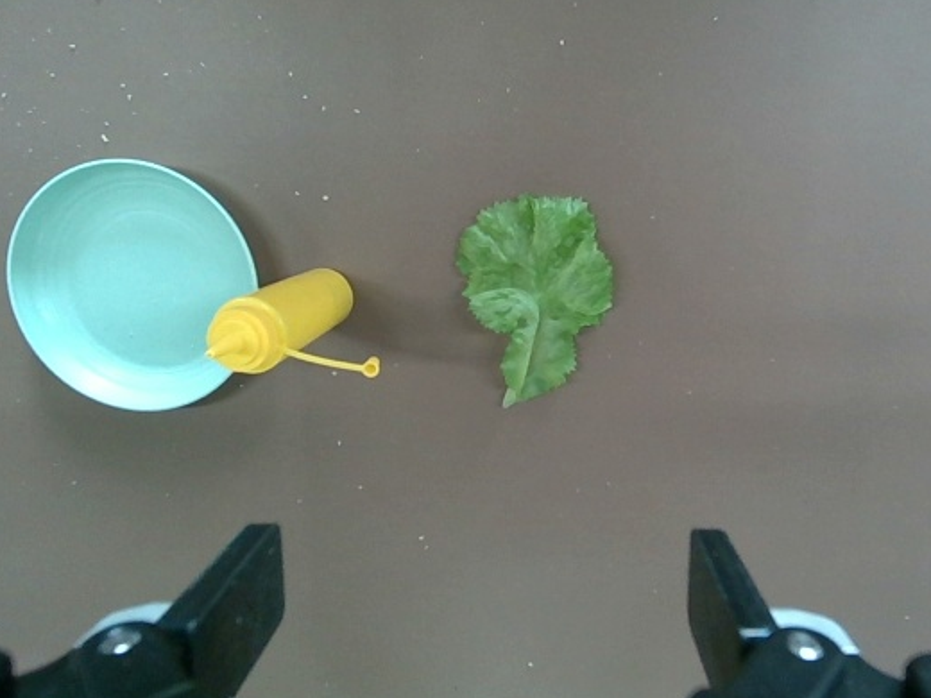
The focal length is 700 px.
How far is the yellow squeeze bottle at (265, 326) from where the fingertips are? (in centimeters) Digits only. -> 29.0
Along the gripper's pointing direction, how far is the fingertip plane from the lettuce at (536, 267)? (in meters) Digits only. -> 0.379
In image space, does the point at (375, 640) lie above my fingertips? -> no
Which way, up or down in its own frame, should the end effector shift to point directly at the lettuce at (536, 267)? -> up
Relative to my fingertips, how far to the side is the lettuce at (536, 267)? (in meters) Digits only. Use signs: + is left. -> -0.013
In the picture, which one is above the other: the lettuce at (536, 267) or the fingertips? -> the lettuce at (536, 267)
